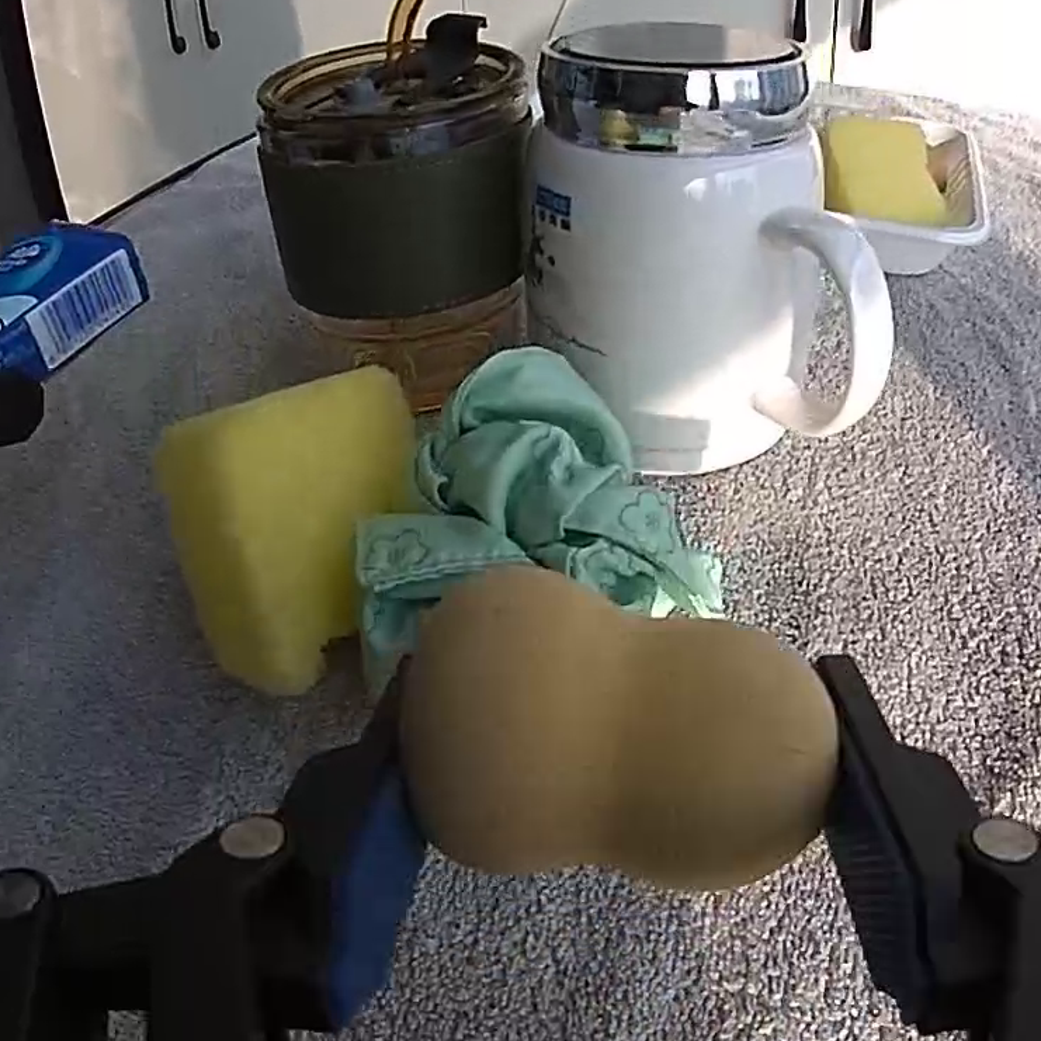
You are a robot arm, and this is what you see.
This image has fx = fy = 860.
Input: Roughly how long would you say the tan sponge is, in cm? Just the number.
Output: 5.0
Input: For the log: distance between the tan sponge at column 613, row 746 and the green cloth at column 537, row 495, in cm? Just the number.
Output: 8.6
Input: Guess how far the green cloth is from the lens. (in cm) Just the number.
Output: 17.1
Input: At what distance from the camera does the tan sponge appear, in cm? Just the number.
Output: 9.0
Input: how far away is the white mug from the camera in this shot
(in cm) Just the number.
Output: 21.8
